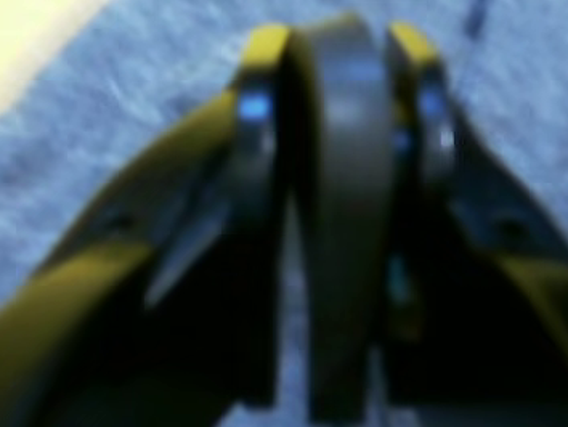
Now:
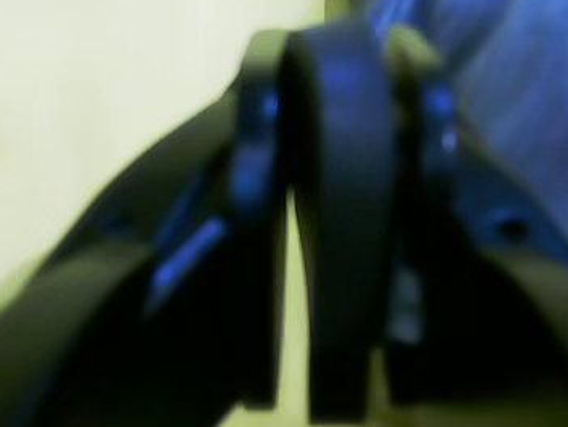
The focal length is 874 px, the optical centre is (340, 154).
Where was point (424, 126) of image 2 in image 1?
on the gripper
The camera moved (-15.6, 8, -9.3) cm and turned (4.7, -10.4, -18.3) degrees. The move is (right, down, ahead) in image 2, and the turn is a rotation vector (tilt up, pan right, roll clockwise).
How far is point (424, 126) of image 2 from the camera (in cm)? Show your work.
Match in image 1: it moves with the camera, so can't triangulate
Depth by eye: about 9.8 cm
